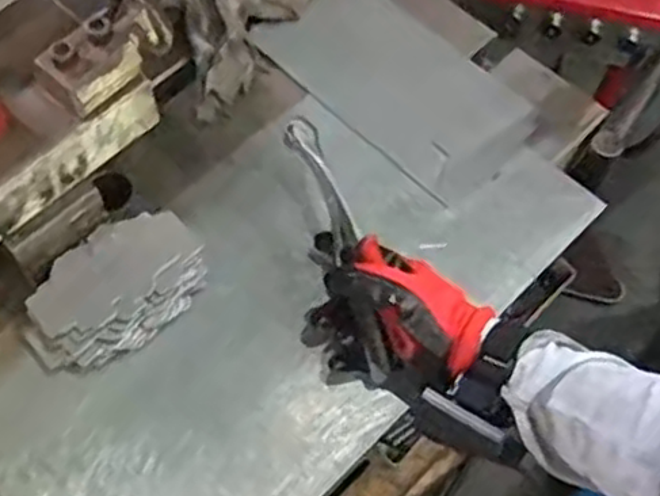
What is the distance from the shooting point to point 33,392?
0.630 m

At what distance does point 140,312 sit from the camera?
1.992 ft

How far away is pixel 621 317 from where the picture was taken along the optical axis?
192.5cm

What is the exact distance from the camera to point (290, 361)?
64.2 cm

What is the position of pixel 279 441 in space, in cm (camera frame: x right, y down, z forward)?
(-3.7, 14.1, 60.9)

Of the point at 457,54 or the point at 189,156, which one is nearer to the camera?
the point at 189,156

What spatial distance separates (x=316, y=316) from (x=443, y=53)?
305 mm

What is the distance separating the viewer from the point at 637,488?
1.511 feet

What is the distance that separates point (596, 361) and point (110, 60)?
37.3 centimetres

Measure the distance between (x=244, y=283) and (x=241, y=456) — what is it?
139mm

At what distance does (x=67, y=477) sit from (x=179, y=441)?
83 millimetres

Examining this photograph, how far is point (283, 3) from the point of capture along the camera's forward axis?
2.601 feet

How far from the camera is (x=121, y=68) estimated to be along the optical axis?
1.885 feet

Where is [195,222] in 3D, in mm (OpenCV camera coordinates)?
(-110, -21, 685)

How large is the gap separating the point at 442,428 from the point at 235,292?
20.7 cm

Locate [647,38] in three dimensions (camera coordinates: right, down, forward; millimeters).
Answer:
(456, -301, 1214)

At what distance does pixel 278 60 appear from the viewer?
768 mm

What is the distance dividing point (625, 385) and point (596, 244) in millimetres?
1499

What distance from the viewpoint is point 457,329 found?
0.565 m

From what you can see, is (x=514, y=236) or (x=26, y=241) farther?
(x=514, y=236)

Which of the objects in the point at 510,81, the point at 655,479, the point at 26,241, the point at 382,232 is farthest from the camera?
the point at 510,81

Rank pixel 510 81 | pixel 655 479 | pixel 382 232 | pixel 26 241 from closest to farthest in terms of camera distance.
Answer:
1. pixel 655 479
2. pixel 26 241
3. pixel 382 232
4. pixel 510 81

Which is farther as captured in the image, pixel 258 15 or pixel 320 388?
pixel 258 15
